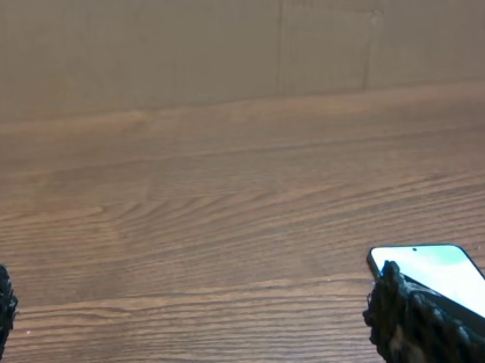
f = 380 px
Q1. Test item: indicate whether the phone is located left or right of the gripper.
a. right
b. left
A1. a

Q2. How far does the hand need to go straight ahead to be even with the phone?
a. 3.3 cm
b. 15.2 cm
c. 1.5 cm
d. 7.1 cm
A2. b

